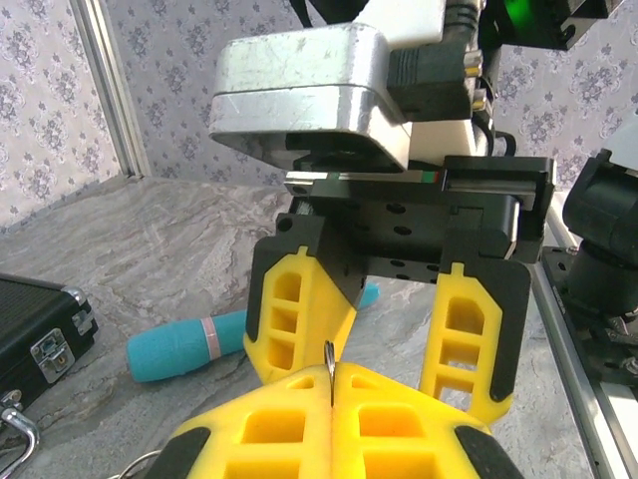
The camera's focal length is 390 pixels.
Operator: Is distance camera to pixel (260, 430) smaller than 140 mm? Write 1 for yes and 0 for no.
Robot: 1
Operator: What distance separates pixel (79, 296) from the camera, in mm?
Robot: 340
Operator: Which object lies further away from the lens, pixel (68, 109) or pixel (443, 334)?
Robot: pixel (68, 109)
Operator: Please estimate how far pixel (387, 87) lies from pixel (260, 430). (in mm)
Robot: 74
Operator: Tell me how far into the scene pixel (102, 176) sits, measured from the camera. (in mm)
Robot: 760
Operator: Is the distance from the camera to pixel (387, 87) smaller than the distance from the camera to pixel (413, 368)? Write 1 for yes and 0 for no.
Robot: 1
